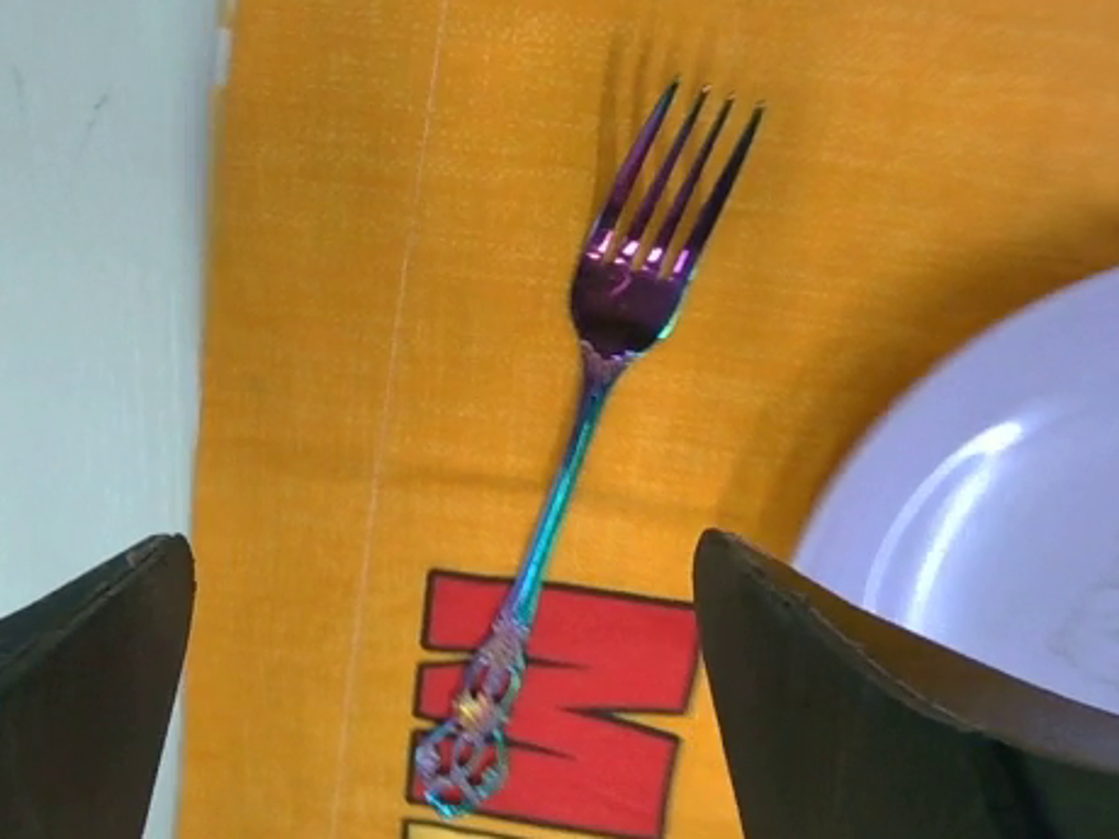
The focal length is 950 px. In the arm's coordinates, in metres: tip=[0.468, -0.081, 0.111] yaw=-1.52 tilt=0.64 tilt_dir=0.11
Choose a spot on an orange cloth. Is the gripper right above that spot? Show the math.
Orange cloth: pixel (964, 32)
Going straight down, the gripper lands at: (461, 428)
Offset right in the image ≈ 0.110 m
Offset up in the image ≈ 0.090 m
Image right, in the arm's axes = (cos(yaw), sin(yaw)) = (cos(-1.52), sin(-1.52)) = (0.051, -0.999)
Image up, in the arm's axes = (-sin(yaw), cos(yaw)) = (0.999, 0.051)
Move = offset right * image right + offset up * image up = 0.110 * (0.051, -0.999) + 0.090 * (0.999, 0.051) = (0.096, -0.105) m
New position = tip + move = (0.468, -0.081) + (0.096, -0.105) = (0.564, -0.186) m
Length of the move = sqrt(0.096^2 + (-0.105)^2) = 0.142 m
Lined up (within 0.02 m)? 0.142 >= 0.02, so no
